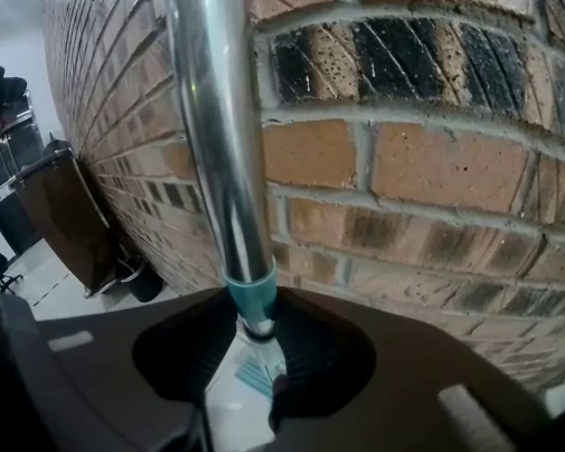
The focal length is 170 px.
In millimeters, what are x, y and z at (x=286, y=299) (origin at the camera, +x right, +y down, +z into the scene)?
(3, 40, 90)

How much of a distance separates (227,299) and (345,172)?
0.110 metres

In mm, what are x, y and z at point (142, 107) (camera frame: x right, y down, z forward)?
(-190, -161, 151)

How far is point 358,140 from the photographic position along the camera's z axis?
0.096 metres

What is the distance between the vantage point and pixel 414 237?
0.118 meters

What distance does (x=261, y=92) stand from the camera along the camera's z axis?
0.098m

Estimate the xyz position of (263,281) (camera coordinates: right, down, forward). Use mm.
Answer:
(-9, 27, 81)

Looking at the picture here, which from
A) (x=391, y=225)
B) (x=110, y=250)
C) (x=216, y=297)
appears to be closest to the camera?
(x=216, y=297)

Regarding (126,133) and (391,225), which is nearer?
(391,225)

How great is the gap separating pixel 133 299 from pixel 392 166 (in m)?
1.521

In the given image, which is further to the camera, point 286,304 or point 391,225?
point 391,225

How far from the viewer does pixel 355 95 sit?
0.080m

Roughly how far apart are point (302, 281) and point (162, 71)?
0.300m

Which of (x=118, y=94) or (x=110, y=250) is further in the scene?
(x=110, y=250)

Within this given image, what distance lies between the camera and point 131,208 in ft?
1.506

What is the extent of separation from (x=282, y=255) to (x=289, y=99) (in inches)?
6.37

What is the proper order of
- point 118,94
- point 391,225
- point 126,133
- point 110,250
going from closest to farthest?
point 391,225
point 118,94
point 126,133
point 110,250

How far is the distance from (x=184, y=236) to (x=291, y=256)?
25.5cm

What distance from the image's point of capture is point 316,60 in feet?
0.242

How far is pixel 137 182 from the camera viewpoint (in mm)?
301

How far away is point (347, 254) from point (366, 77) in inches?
5.50

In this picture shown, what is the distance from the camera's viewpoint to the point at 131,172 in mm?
287

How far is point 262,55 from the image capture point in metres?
0.080
